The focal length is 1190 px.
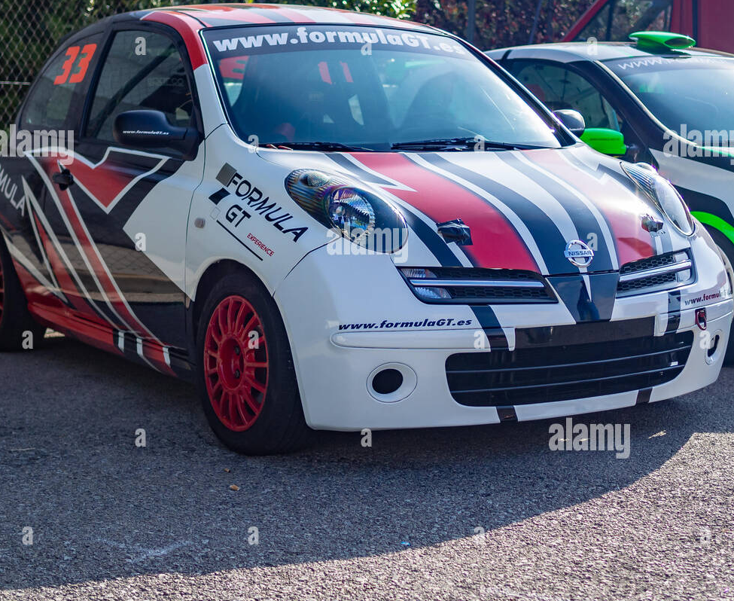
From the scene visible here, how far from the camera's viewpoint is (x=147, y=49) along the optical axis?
5343 millimetres

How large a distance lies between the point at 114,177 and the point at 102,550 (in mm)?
2159

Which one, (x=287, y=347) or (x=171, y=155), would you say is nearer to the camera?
(x=287, y=347)

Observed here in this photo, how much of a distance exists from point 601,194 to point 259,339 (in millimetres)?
1442

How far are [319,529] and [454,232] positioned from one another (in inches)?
44.6

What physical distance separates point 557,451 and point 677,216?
3.59 feet

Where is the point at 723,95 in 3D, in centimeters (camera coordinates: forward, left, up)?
(670, -202, 116)

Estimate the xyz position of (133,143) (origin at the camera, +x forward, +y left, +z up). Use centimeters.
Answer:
(472, 93, 63)

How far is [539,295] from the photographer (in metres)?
4.06

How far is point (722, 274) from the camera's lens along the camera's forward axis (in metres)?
4.76

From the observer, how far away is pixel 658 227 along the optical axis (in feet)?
14.9

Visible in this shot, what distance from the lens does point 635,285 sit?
4300 millimetres

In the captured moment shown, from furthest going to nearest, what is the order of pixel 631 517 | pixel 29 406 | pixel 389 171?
pixel 29 406 → pixel 389 171 → pixel 631 517

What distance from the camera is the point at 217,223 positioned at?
4398 mm

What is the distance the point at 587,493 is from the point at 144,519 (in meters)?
1.45

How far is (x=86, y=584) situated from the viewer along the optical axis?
10.5ft

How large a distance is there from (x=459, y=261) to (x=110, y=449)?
62.4 inches

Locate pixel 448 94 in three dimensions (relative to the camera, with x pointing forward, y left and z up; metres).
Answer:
(5.29, -0.36, 0.92)

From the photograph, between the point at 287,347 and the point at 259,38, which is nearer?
the point at 287,347

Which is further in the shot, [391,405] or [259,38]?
[259,38]

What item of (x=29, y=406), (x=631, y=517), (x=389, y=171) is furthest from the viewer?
(x=29, y=406)

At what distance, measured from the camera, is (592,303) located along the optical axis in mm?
4126

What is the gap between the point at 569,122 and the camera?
18.2 ft
